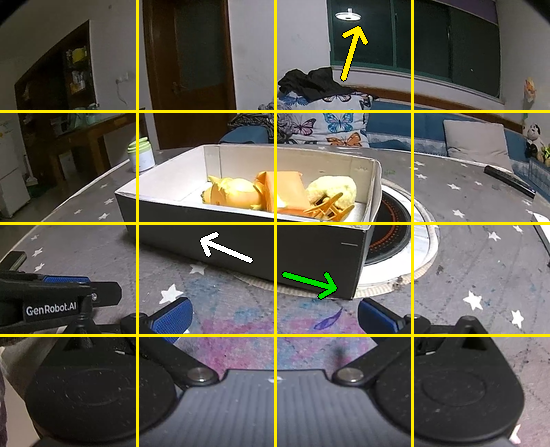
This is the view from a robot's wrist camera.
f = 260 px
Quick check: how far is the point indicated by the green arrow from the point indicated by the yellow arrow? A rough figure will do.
2718mm

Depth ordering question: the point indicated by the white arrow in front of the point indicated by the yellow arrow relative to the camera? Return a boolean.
True

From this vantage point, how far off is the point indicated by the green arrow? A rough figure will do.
207mm

